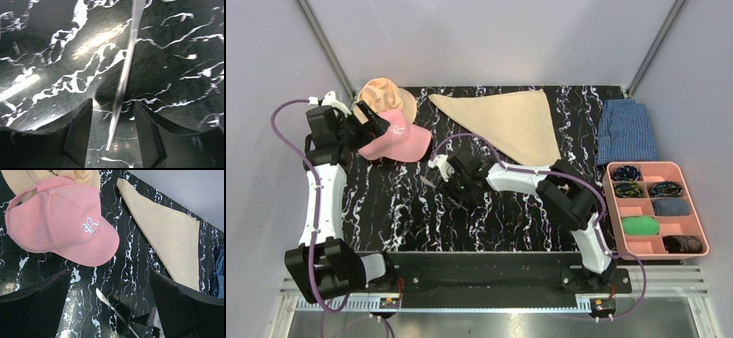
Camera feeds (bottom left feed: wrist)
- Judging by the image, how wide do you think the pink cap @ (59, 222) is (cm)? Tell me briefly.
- Somewhere near 16.8 cm.
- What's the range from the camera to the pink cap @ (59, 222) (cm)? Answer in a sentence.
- I'd estimate 25.8 cm.
